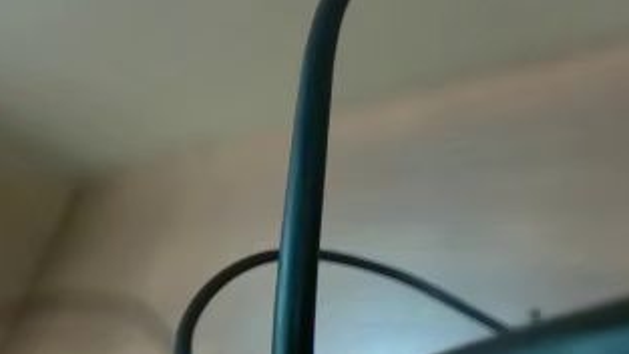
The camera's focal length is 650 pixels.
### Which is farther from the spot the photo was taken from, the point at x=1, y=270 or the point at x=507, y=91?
The point at x=1, y=270.

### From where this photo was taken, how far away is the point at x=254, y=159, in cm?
~72.8 cm.

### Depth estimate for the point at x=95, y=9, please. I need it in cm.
~64.7 cm.

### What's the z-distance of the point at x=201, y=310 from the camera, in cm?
~65.7 cm.

